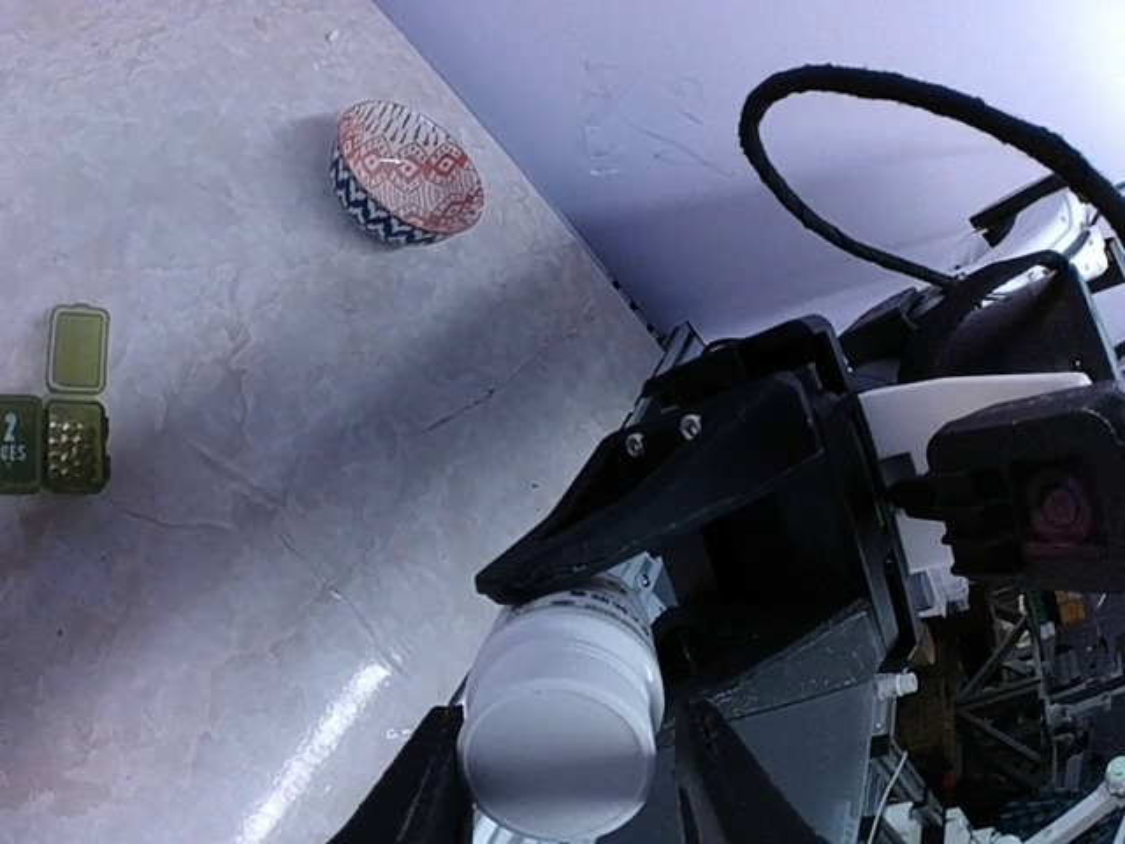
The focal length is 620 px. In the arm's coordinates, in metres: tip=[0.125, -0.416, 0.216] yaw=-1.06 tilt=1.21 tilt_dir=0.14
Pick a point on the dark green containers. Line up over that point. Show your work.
Dark green containers: at (74, 443)
Where the gripper would land: (237, 743)
Gap right in the picture ≈ -0.103 m
Gap up in the picture ≈ 0.098 m
Picture right, in the arm's axes = (cos(yaw), sin(yaw)) = (cos(-1.06), sin(-1.06)) = (0.489, -0.872)
Picture up, in the arm's axes = (-sin(yaw), cos(yaw)) = (0.872, 0.489)
Move = gap right × picture right + gap up × picture up = -0.103 × (0.489, -0.872) + 0.098 × (0.872, 0.489) = (0.035, 0.138) m
Target = tip + move = (0.125, -0.416) + (0.035, 0.138) = (0.160, -0.278) m
Distance to move = √(0.035² + 0.138²) = 0.142 m
Lined up already (within 0.02 m)? 0.142 ≥ 0.02, so no
